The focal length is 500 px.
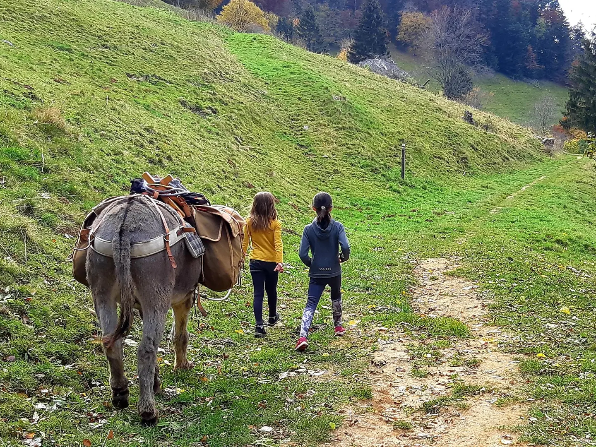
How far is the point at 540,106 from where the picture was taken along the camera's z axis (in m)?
76.1

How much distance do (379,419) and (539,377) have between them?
7.93 ft

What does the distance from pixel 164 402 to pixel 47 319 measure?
7.73 ft

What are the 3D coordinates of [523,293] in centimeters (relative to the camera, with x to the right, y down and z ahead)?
(486, 151, 1101)

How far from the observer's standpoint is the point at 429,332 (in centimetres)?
866

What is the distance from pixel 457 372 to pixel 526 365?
943 mm

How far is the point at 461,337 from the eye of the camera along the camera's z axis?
8.46m

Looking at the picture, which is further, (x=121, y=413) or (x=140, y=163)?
(x=140, y=163)

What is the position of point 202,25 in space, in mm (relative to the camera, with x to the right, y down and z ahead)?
(-8028, -16532, 41152)

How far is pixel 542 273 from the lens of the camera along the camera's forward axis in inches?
497

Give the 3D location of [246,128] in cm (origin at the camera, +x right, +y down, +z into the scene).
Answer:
(-263, -483, 2514)

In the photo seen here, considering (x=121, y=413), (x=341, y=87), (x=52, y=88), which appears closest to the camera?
(x=121, y=413)

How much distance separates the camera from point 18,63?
1812cm

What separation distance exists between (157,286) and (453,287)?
8.43 meters

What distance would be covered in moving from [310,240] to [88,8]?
2909 cm

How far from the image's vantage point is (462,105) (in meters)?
47.7

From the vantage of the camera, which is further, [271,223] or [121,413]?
[271,223]

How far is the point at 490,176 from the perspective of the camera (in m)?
34.1

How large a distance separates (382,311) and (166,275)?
5.68 meters

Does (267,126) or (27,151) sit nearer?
(27,151)

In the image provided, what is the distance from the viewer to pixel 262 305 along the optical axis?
8.37 m

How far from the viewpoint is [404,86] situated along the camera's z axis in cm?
4563

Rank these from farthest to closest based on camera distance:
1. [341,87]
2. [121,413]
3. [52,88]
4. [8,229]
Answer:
[341,87] > [52,88] > [8,229] > [121,413]
